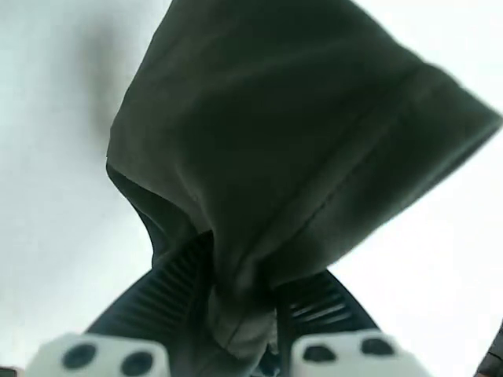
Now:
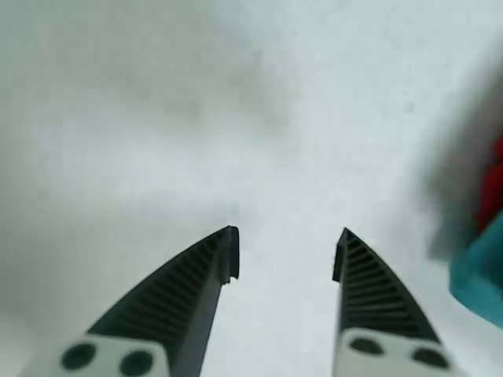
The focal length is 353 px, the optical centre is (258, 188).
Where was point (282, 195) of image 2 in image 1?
[32, 136]
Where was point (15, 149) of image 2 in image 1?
out of view
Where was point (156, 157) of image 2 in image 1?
out of view
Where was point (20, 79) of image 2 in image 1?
out of view
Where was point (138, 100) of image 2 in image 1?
out of view
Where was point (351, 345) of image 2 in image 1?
on the gripper
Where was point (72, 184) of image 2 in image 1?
out of view
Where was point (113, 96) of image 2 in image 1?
out of view
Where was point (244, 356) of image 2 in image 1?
[18, 273]
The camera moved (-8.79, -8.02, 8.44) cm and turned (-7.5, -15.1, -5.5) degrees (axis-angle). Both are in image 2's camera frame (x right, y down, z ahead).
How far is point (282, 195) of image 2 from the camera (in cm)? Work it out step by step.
Match in image 1: (32, 136)
Lens distortion: small
With the camera's turn undone = (32, 136) rotated by (7.5, 15.1, 5.5) degrees = (149, 81)
Parallax in x = 149 − 282 = -133 px
Pixels from centre = 149 − 258 = -109 px
Depth = (focal length × move right − pixels from centre × move ahead) ÷ parallax = (353 × (-8.79) − (-109) × 8.44) ÷ (-133) = (-3102.87 − (-919.96)) ÷ (-133) = -2182.91 ÷ (-133) = 16.4 cm
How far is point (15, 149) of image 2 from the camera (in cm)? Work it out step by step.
Match in image 1: out of view, so can't triangulate
Depth ≈ 16.0 cm
